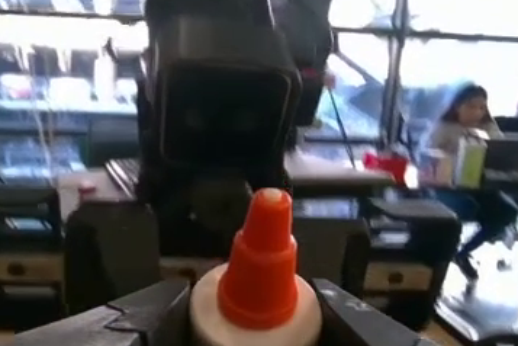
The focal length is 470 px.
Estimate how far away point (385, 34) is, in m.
3.185
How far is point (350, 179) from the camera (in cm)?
108.6
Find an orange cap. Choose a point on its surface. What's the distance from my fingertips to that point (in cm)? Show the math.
Where the fingertips would meet: at (254, 297), depth ≈ 10.9 cm
Orange cap: at (256, 291), depth ≈ 8.4 cm
Forward = object depth - fingertip depth = 8.4 - 10.9 = -2.5 cm
Right of the fingertips ≈ -0.2 cm
Down from the fingertips ≈ -0.5 cm
Total distance = √(forward² + right² + down²) = √((-2.5)² + (-0.2)² + (-0.5)²) = 2.6 cm
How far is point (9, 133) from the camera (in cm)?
336.4
